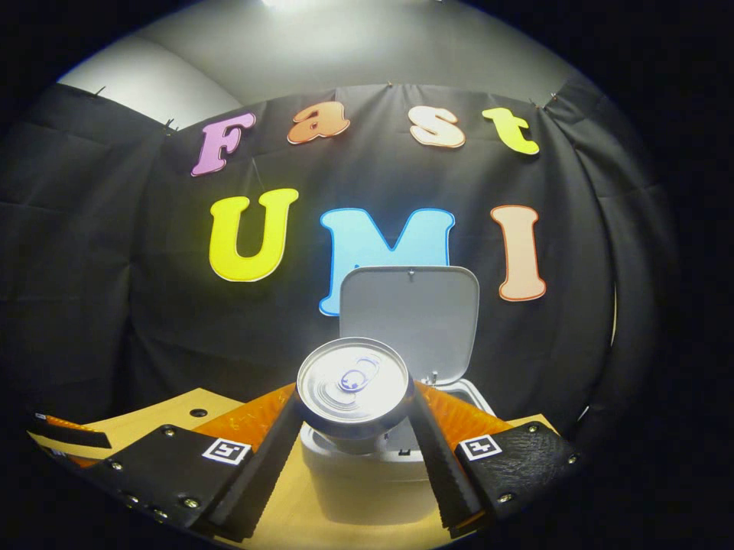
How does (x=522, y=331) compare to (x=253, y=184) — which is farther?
(x=253, y=184)

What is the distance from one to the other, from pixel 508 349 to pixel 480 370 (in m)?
0.10

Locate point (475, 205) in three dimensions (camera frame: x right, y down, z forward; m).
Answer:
(0.296, -0.215, 0.591)

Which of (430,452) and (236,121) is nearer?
(430,452)

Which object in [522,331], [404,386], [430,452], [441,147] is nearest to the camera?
[430,452]

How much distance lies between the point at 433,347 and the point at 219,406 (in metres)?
0.67

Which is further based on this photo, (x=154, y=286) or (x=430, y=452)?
(x=154, y=286)

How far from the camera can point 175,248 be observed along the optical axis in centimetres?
61.9

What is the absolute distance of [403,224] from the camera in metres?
0.60

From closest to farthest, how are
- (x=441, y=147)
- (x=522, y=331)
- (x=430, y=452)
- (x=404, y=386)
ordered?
(x=430, y=452) → (x=404, y=386) → (x=522, y=331) → (x=441, y=147)

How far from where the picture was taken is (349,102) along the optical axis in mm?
658

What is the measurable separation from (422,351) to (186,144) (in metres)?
1.14

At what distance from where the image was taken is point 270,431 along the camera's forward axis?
7.8 centimetres

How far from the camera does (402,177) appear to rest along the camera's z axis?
0.61 m

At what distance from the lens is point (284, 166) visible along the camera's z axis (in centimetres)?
64.0

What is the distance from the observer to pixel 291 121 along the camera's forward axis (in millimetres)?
660

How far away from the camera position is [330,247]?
606 millimetres

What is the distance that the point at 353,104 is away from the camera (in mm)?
656

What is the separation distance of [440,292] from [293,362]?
467 mm

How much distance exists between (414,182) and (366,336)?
0.49 m

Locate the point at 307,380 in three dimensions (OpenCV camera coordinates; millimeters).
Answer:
(-33, 67, 121)

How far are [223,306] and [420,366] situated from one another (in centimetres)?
57.0

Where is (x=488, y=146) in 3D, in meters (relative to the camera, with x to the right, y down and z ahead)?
(0.398, -0.473, 0.605)
